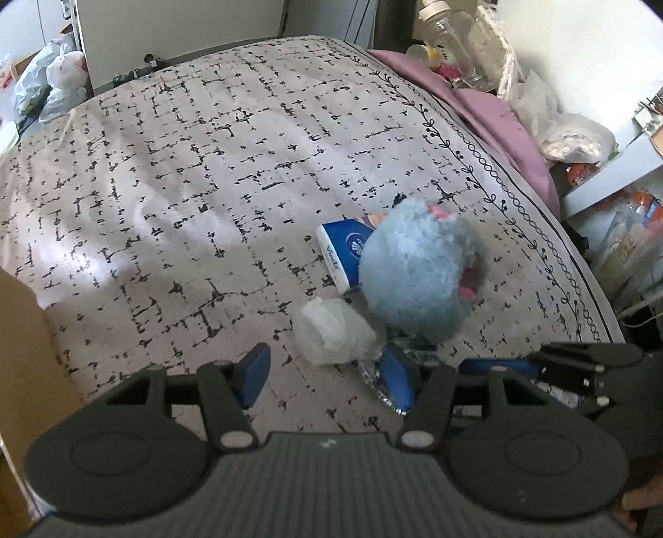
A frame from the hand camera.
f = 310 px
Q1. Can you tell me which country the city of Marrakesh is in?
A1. Morocco

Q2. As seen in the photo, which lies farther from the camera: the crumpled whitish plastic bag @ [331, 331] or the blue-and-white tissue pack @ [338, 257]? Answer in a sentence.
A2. My answer is the blue-and-white tissue pack.

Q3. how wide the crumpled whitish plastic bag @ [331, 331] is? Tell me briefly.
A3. About 1.8 inches, judging by the image.

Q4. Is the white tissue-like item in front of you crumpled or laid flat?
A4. Crumpled

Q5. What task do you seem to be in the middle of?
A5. I seem to be picking up or tidying small items lying on a bed.

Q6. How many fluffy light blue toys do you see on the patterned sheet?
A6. There is one fluffy light blue toy.

